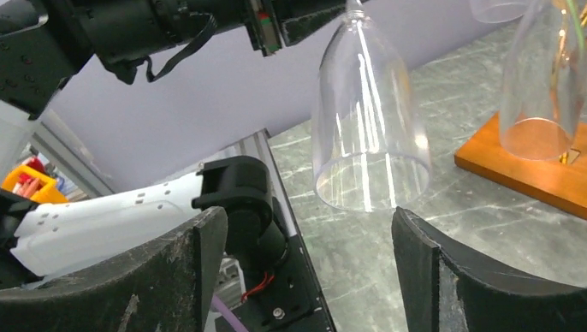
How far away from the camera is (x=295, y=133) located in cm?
67.0

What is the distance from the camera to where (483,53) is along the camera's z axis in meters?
0.631

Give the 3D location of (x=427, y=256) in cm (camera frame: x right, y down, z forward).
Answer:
(3.7, 2.5, 9.9)

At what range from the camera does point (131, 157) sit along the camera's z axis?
2.250ft

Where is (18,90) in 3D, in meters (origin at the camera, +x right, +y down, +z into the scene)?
(-0.193, -0.053, 0.276)

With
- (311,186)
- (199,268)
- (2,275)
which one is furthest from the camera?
(311,186)

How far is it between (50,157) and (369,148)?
1.976ft

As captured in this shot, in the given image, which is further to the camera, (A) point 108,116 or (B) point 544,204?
(A) point 108,116

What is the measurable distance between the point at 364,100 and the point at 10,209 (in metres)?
0.415

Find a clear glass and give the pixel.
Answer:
(545,81)

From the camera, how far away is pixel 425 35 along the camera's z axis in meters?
0.668

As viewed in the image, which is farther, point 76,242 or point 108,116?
point 108,116

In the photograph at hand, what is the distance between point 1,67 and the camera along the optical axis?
0.266 m

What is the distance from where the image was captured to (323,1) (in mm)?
255

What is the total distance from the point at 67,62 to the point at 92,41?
0.023m

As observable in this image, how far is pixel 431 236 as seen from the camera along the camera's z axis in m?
0.108

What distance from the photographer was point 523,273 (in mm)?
79

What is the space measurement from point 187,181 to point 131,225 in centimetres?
7.0
